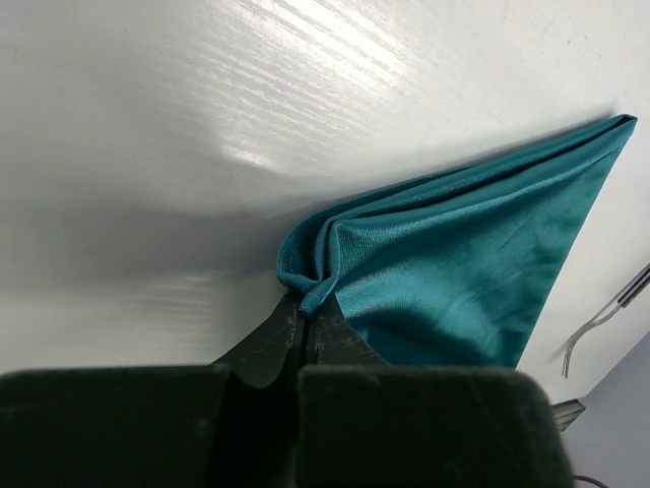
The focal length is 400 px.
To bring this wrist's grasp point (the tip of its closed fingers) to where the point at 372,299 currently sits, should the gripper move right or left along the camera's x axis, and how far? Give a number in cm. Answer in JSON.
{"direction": "right", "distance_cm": 2.7}

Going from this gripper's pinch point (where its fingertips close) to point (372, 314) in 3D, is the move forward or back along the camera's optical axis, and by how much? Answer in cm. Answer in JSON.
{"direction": "forward", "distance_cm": 5.0}

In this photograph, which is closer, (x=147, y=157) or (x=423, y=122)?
(x=147, y=157)

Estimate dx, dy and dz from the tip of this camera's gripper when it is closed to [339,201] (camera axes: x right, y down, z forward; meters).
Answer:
(0.011, -0.035, 0.009)

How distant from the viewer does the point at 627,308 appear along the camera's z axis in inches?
19.41

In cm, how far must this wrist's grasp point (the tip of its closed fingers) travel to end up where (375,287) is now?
4.8

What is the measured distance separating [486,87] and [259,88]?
9.9cm

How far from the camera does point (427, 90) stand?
0.487ft

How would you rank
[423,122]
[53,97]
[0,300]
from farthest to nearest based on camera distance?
[423,122]
[0,300]
[53,97]

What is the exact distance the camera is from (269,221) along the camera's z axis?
0.482 ft

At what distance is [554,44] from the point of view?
0.548 feet

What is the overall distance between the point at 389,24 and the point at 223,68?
5.6 cm

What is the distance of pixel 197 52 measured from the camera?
0.342 ft

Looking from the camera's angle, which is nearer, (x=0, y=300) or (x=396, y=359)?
(x=0, y=300)

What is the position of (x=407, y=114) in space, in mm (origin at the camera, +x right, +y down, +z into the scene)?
(30, -51, 150)

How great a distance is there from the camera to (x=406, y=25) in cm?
12.9

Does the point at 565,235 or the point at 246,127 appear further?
the point at 565,235

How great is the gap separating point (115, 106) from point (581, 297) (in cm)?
41.3

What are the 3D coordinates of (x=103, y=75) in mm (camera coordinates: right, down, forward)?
(-55, -43, 97)

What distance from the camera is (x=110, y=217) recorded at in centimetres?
11.8

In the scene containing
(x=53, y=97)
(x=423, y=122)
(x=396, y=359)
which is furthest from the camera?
(x=396, y=359)

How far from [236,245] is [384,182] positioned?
2.58 inches

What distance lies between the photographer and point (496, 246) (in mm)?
222

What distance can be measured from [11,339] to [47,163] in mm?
61

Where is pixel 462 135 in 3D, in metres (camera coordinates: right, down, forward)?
(0.058, -0.049, 0.172)

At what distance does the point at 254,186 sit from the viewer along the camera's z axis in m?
0.136

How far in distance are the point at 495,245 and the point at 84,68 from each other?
20.2 cm
